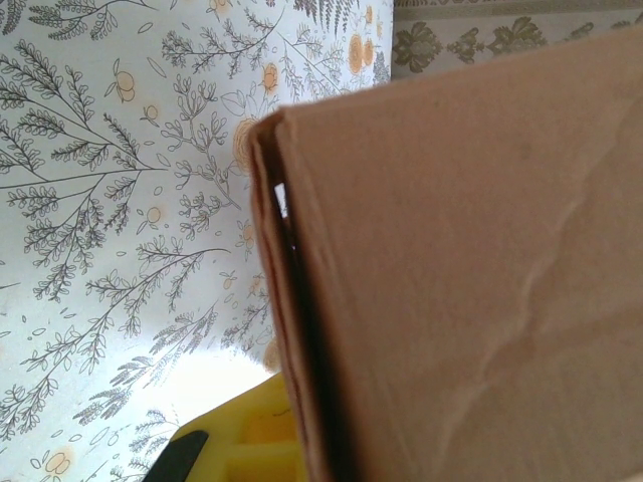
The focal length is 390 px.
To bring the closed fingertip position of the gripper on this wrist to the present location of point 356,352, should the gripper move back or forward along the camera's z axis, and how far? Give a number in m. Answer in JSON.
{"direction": "back", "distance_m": 0.035}

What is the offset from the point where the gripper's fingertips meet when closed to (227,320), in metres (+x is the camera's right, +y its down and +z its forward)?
(-0.077, 0.026, 0.206)

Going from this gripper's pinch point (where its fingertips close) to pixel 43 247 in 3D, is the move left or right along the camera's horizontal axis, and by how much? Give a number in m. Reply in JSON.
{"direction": "left", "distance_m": 0.123}

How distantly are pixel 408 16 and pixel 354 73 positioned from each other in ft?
0.647

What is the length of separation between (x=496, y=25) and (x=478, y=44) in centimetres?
3.0

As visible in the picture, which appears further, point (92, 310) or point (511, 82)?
point (92, 310)

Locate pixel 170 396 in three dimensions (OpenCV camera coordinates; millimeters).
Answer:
(-102, 102, 257)

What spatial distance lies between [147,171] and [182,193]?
0.096 feet

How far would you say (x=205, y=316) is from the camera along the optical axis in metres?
0.275

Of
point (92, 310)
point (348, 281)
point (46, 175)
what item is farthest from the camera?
point (92, 310)

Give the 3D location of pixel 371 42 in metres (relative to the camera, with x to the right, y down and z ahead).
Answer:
(0.055, -0.238, 0.466)

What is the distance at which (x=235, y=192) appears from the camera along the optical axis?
282 mm

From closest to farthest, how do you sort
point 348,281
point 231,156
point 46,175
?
point 348,281
point 46,175
point 231,156

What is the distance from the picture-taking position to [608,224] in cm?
6.5

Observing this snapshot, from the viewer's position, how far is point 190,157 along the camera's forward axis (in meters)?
0.236

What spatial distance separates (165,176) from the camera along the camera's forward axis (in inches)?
8.71

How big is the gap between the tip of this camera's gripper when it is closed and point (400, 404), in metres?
0.040

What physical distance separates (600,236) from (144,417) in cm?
25.8

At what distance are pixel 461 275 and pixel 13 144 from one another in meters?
0.174

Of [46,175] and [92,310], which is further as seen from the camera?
[92,310]

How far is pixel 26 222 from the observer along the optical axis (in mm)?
159

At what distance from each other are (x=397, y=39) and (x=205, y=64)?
425 mm

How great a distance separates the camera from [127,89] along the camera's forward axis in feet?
0.623

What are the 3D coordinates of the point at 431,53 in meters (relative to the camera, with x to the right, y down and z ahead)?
(0.153, -0.270, 0.558)

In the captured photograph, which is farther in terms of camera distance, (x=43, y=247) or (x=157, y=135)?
(x=157, y=135)

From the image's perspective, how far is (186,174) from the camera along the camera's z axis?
0.773 feet

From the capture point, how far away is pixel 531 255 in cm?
6.3
